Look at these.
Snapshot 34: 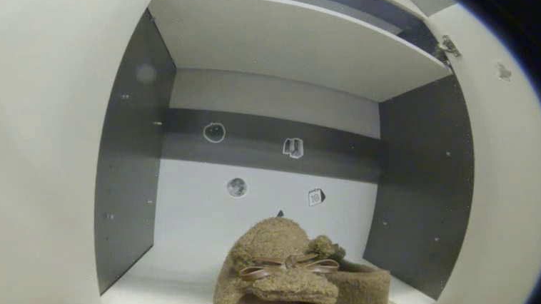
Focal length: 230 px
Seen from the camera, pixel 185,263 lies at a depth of 35.3 centimetres.
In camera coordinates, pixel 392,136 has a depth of 50.4 centimetres.
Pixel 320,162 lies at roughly 50.2 centimetres from the camera.
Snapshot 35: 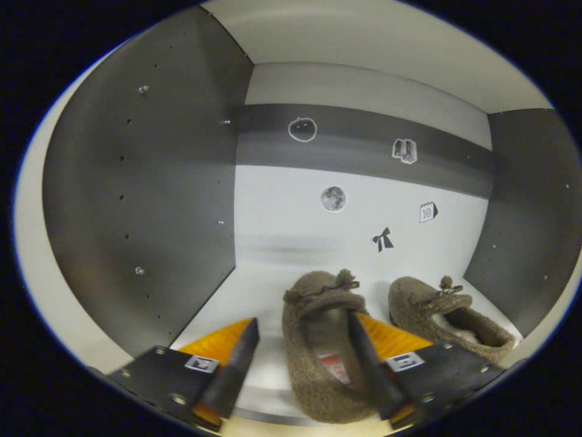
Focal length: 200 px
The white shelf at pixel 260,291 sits 29.8 centimetres from the camera.
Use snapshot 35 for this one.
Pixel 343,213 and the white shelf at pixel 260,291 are 20.1 centimetres apart.
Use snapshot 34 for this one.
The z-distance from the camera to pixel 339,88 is 48.4 centimetres.
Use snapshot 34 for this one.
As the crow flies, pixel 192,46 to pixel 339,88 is 31.9 centimetres.
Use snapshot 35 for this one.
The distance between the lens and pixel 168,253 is 16.4 centimetres.
